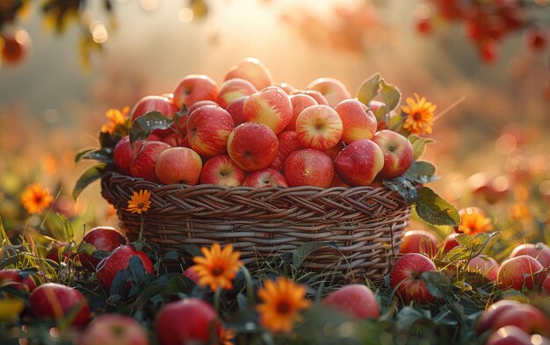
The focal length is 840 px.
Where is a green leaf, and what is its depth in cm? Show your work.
Pixel: (148, 125)
Opposite edges: (130, 134), (173, 118)
Size in pixels = sqrt((173 - 130)^2 + (134 - 118)^2) = 46 px
Real size: about 6.8 cm
Distance = focal length * real size / size in pixels = 840 * 6.8 / 46 = 124.2 cm
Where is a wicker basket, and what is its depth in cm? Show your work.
Pixel: (270, 219)
Opposite edges: (104, 196), (401, 233)
Size in pixels = sqrt((401 - 104)^2 + (233 - 196)^2) = 299 px
Real size: about 42.9 cm
Distance = focal length * real size / size in pixels = 840 * 42.9 / 299 = 120.5 cm
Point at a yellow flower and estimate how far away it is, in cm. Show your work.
Pixel: (281, 305)
Opposite edges: (271, 331), (291, 280)
Size in pixels = sqrt((291 - 271)^2 + (331 - 280)^2) = 55 px
Real size: about 6.0 cm
Distance = focal length * real size / size in pixels = 840 * 6.0 / 55 = 91.6 cm
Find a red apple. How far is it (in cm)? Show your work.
Pixel: (59, 303)
Opposite edges: (31, 295), (89, 312)
Size in pixels = sqrt((89 - 31)^2 + (312 - 295)^2) = 60 px
Real size: about 7.5 cm
Distance = focal length * real size / size in pixels = 840 * 7.5 / 60 = 105.0 cm
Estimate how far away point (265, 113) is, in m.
1.227
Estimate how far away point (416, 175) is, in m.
1.280
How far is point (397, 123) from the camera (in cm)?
133.6
